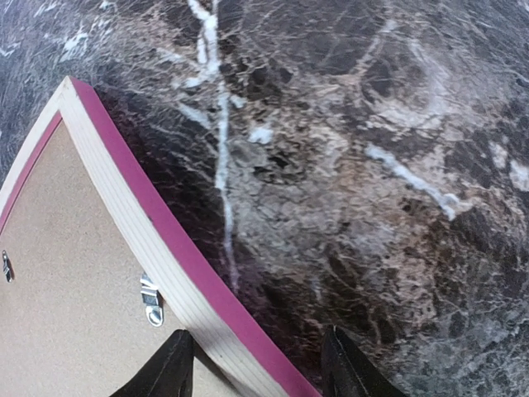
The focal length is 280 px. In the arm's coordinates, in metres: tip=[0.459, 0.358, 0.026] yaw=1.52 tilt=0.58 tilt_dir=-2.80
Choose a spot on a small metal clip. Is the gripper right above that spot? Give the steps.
Small metal clip: at (151, 297)
Spot straight below the gripper: (258, 342)
Offset right in the image ≈ -0.046 m
Offset up in the image ≈ 0.013 m
Image right, in the arm's axes = (cos(yaw), sin(yaw)) = (cos(1.52), sin(1.52)) = (0.051, 0.999)
Image up, in the arm's axes = (-sin(yaw), cos(yaw)) = (-0.999, 0.051)
Move = offset right × image right + offset up × image up = -0.046 × (0.051, 0.999) + 0.013 × (-0.999, 0.051) = (-0.015, -0.045) m
Goal = tip + move = (0.459, 0.358) + (-0.015, -0.045) = (0.444, 0.313) m
Distance to move = √((-0.015)² + (-0.045)²) = 0.047 m
Lined up (within 0.02 m)? 0.047 ≥ 0.02, so no
